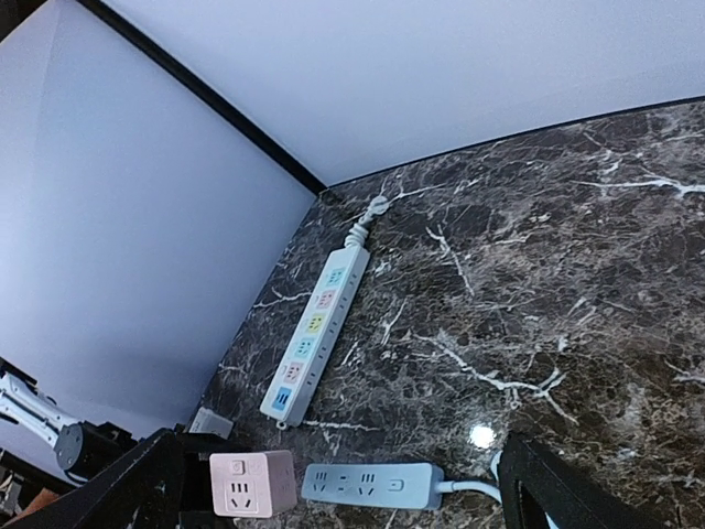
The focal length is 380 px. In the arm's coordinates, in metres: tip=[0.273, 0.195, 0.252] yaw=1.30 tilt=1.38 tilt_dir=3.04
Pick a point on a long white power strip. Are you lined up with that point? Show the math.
Long white power strip: pixel (292, 388)
Spot straight below the gripper: (563, 514)
Gap right in the image ≈ -0.300 m
Gap up in the image ≈ 0.243 m
Image right, in the arm's axes = (cos(yaw), sin(yaw)) = (cos(1.30), sin(1.30)) = (0.267, 0.964)
Image up, in the arm's axes = (-sin(yaw), cos(yaw)) = (-0.964, 0.267)
Move = gap right * image right + gap up * image up = -0.300 * (0.267, 0.964) + 0.243 * (-0.964, 0.267) = (-0.314, -0.224) m
Target = tip + move = (0.273, 0.195) + (-0.314, -0.224) = (-0.041, -0.029) m
Length of the move = sqrt((-0.314)^2 + (-0.224)^2) = 0.386 m
Lined up (within 0.02 m)? 0.386 >= 0.02, so no
